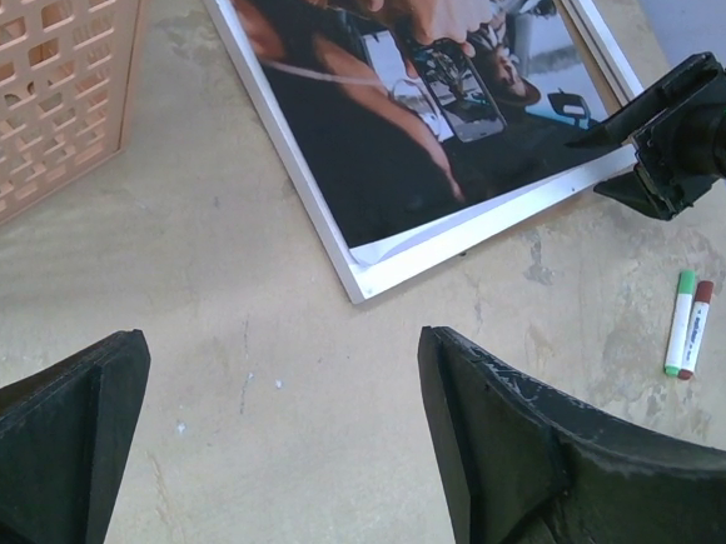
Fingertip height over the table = 22.3 cm
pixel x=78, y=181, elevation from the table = 0.0 cm
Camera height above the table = 36.4 cm
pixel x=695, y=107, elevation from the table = 14.1 cm
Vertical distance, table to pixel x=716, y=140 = 15.4 cm
